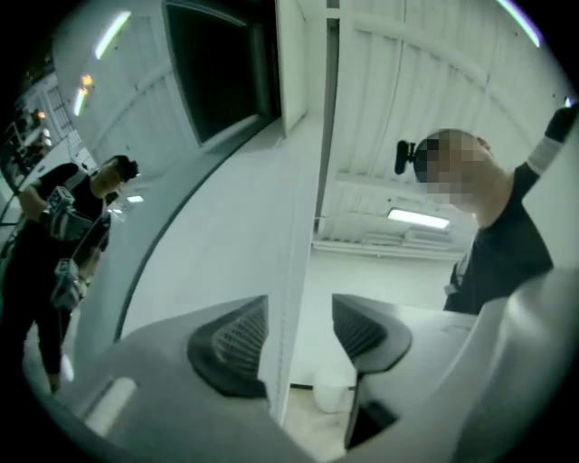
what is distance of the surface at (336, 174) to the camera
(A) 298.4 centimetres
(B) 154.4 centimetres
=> B
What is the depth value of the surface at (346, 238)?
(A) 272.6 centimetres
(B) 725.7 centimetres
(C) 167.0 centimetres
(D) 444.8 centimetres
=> A
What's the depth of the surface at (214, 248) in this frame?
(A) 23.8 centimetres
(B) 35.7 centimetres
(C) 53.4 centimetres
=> A
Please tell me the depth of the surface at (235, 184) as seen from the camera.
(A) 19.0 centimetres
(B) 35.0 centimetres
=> B
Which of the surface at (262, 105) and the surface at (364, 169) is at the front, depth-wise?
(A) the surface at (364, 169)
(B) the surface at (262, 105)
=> B
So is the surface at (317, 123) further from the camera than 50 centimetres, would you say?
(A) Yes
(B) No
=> A
